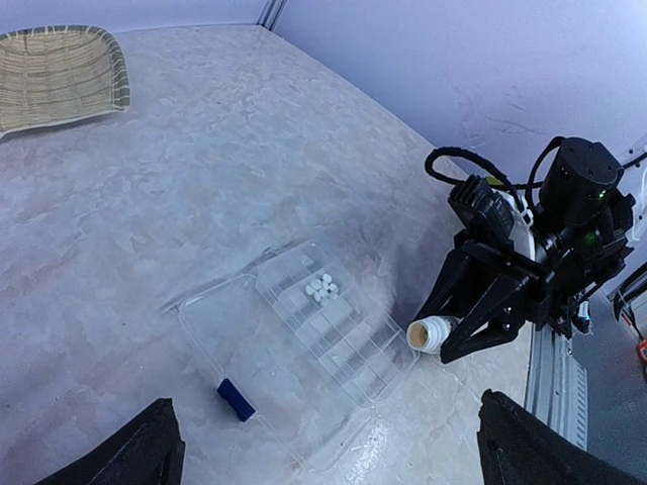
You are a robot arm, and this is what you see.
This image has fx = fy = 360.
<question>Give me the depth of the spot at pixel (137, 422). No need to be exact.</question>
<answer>7 cm</answer>
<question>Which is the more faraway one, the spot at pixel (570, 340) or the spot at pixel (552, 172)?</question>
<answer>the spot at pixel (570, 340)</answer>
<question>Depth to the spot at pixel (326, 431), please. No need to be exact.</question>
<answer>21 cm</answer>
